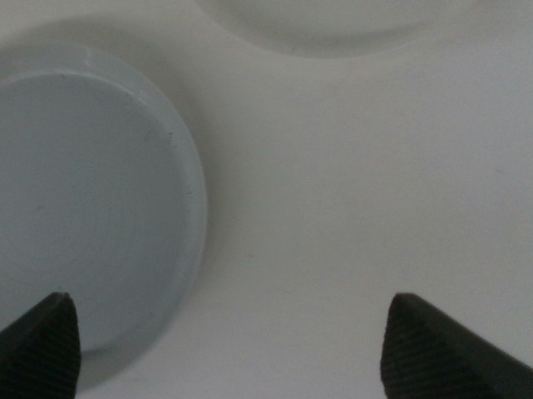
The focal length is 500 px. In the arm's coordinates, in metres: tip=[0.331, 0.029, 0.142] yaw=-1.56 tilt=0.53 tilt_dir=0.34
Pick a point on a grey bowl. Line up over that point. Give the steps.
Grey bowl: pixel (37, 210)
Where the gripper would land: (266, 301)
Offset right in the picture ≈ -0.123 m
Offset up in the picture ≈ 0.046 m
Picture right, in the arm's axes = (cos(yaw), sin(yaw)) = (cos(-1.56), sin(-1.56)) = (0.011, -1.000)
Picture up, in the arm's axes = (-sin(yaw), cos(yaw)) = (1.000, 0.011)
Move = offset right × picture right + offset up × picture up = -0.123 × (0.011, -1.000) + 0.046 × (1.000, 0.011) = (0.045, 0.124) m
New position = tip + move = (0.331, 0.029) + (0.045, 0.124) = (0.376, 0.153) m
Length of the move = √(0.045² + 0.124²) = 0.132 m
Already lined up (within 0.02 m)? 0.132 ≥ 0.02, so no
